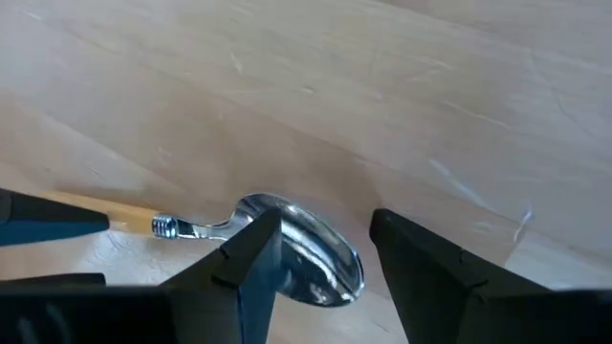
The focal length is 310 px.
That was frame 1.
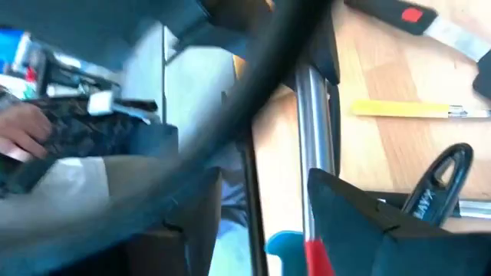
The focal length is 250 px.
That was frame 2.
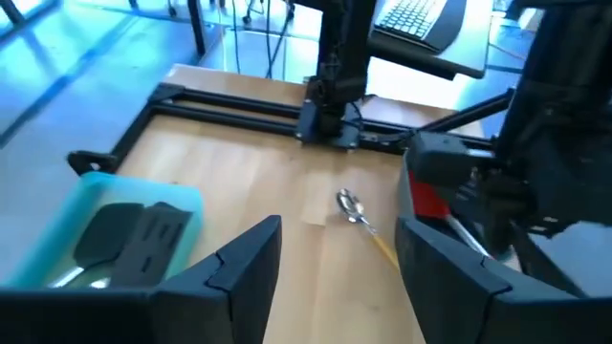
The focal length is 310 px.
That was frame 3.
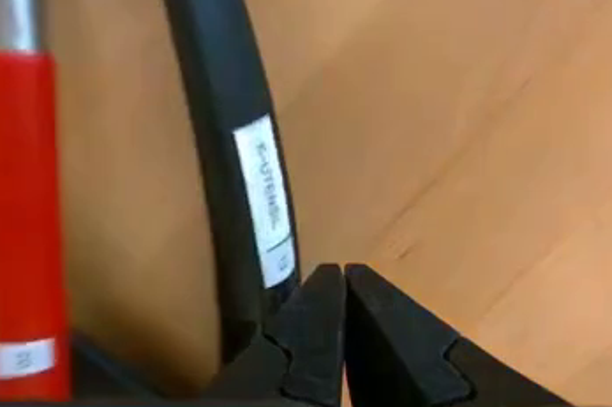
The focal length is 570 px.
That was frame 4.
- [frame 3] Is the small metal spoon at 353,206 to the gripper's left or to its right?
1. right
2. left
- 1
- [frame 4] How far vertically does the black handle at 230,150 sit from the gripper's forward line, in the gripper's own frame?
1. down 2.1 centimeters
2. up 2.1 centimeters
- 2
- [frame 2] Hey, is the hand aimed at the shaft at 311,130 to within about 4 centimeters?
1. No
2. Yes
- 2
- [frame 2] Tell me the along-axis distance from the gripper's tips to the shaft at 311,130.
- 1.9 centimeters.
